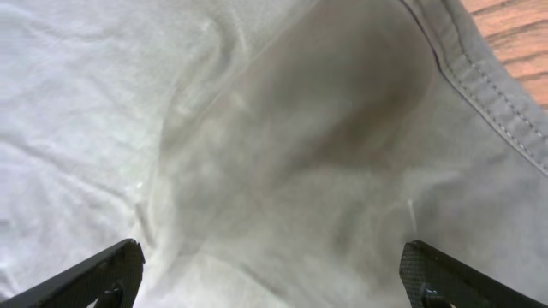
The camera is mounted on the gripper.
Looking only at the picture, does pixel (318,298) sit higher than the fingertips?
No.
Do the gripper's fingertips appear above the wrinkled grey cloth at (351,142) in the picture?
No.
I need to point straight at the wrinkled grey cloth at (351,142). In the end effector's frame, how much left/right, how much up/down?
It's 3.6 cm right and 2.3 cm up.
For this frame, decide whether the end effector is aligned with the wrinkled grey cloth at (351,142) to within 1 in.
no
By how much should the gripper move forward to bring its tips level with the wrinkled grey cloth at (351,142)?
Around 4.6 cm forward.
